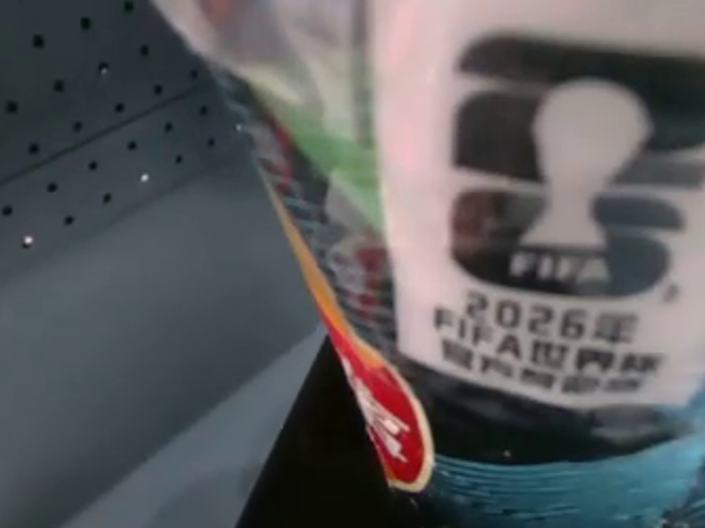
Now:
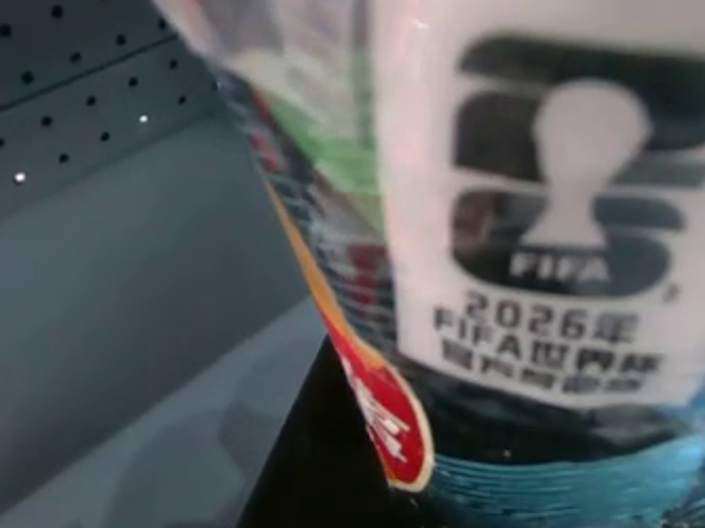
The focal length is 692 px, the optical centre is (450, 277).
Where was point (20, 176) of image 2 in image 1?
[28, 239]
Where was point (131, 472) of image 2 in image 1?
[140, 514]
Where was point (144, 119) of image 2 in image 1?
[145, 178]
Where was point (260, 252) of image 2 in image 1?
[257, 299]
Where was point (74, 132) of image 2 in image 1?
[78, 195]
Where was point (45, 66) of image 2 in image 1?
[49, 136]
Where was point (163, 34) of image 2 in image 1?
[158, 100]
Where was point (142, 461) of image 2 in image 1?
[150, 504]
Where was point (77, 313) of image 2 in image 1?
[85, 366]
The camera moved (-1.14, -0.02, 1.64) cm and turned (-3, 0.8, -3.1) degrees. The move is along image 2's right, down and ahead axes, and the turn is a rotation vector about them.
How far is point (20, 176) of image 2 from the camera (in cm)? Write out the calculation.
Match in image 1: (28, 239)
Lens distortion: small
Without the rotation = (28, 239) rotated by (3, -0.8, 3.1) degrees = (16, 179)
Parallax in x = 16 - 20 = -4 px, too small to triangulate
Estimated depth ≈ 34.5 cm
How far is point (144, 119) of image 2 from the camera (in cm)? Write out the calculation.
Match in image 1: (145, 178)
Lens distortion: small
Without the rotation = (145, 178) rotated by (3, -0.8, 3.1) degrees = (137, 123)
Parallax in x = 137 - 144 = -7 px, too small to triangulate
Estimated depth ≈ 38.2 cm
